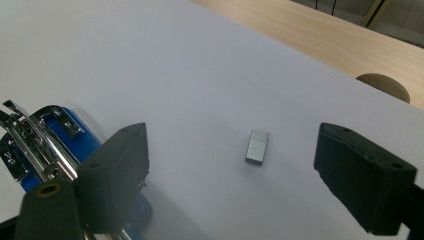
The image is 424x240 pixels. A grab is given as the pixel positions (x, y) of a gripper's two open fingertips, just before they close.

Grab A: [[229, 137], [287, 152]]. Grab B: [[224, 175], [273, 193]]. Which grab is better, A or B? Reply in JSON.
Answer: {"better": "A", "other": "misses"}

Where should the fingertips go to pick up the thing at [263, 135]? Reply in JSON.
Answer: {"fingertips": [[234, 142], [280, 153]]}

